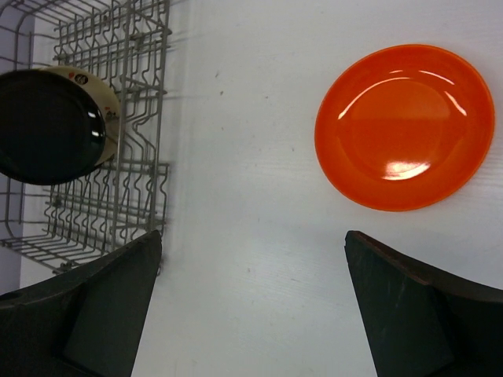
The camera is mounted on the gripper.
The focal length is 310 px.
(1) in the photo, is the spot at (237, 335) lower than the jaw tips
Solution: yes
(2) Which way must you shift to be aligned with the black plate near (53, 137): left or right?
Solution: left
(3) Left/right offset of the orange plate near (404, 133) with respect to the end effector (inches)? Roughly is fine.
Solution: right: 5 in
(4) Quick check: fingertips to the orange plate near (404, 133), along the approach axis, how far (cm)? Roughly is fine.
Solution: 14 cm
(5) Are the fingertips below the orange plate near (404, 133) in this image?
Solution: yes
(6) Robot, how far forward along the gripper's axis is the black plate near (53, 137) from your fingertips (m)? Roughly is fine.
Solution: 0.25 m
